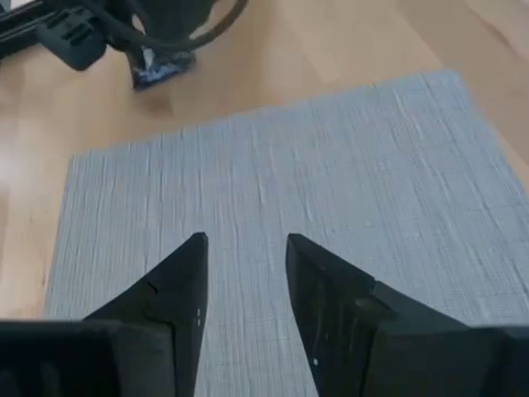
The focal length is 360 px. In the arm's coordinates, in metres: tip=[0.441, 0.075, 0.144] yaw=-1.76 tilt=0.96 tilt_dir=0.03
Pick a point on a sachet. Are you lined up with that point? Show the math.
Sachet: pixel (161, 71)
Going straight down, the gripper lands at: (297, 344)
Offset right in the picture: about -0.108 m
Offset up in the picture: about 0.279 m
Picture right, in the arm's axes = (cos(yaw), sin(yaw)) = (cos(-1.76), sin(-1.76)) = (-0.188, -0.982)
Picture up, in the arm's axes = (-sin(yaw), cos(yaw)) = (0.982, -0.188)
Move = offset right * picture right + offset up * picture up = -0.108 * (-0.188, -0.982) + 0.279 * (0.982, -0.188) = (0.294, 0.054) m
Goal = tip + move = (0.441, 0.075) + (0.294, 0.054) = (0.735, 0.129) m
Distance to move = sqrt(0.294^2 + 0.054^2) = 0.299 m
Lined up (within 0.02 m)? 0.299 >= 0.02, so no
